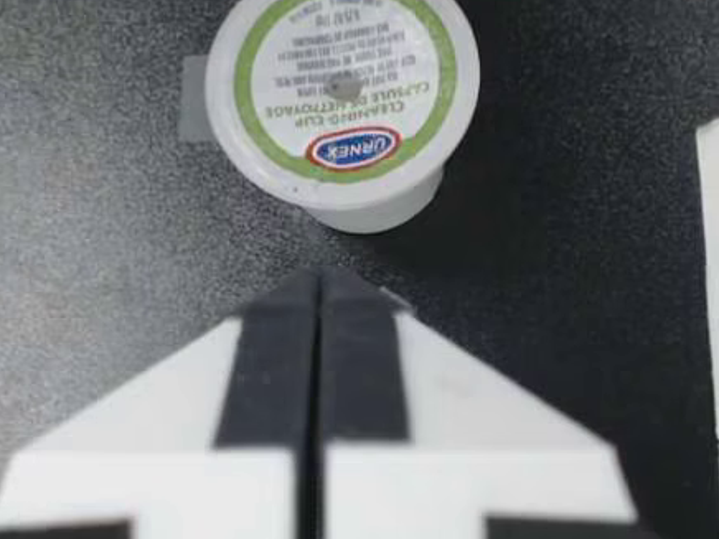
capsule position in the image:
345,70
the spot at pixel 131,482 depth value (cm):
7
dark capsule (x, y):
no dark capsule visible
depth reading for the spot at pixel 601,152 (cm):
23
